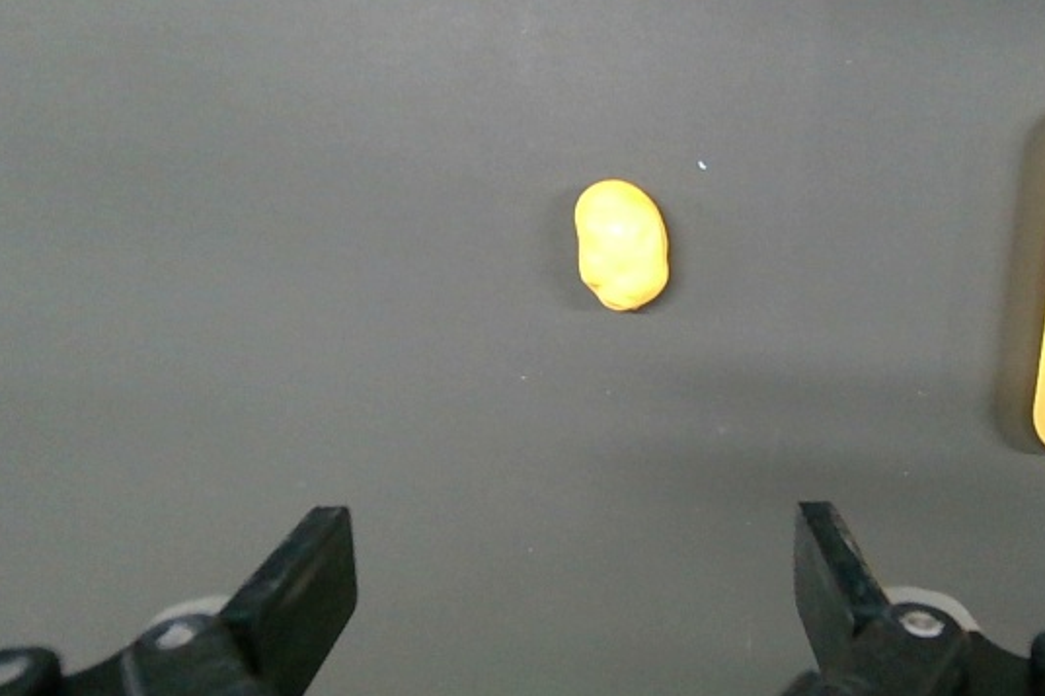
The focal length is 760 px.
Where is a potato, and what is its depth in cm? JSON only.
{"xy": [620, 244], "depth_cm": 53.2}
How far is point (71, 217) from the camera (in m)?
0.599
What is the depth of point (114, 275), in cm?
60.4
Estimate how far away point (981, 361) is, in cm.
57.2
